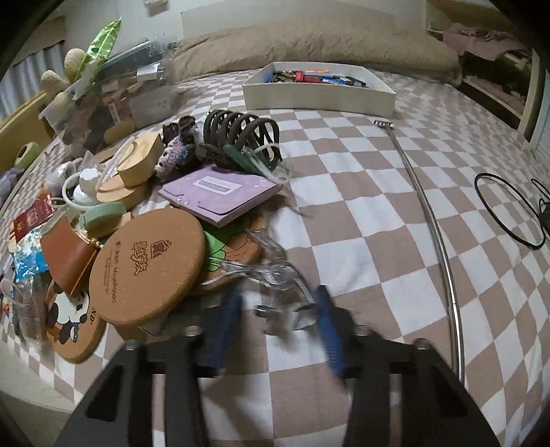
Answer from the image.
**Question:** Can you tell how far the long metal rod at (433,224) is from the camera?
**Answer:** 13.5 cm

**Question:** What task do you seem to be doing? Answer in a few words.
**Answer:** Sorting or picking up cluttered items

**Question:** Are the camera and the round cork coaster at (148,268) more than 8 cm apart?
**Answer:** yes

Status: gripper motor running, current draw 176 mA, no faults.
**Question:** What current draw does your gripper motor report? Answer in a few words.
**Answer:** 176 mA

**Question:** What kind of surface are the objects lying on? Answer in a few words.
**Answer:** A checkered cloth

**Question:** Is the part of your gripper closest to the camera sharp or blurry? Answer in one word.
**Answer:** Blurry

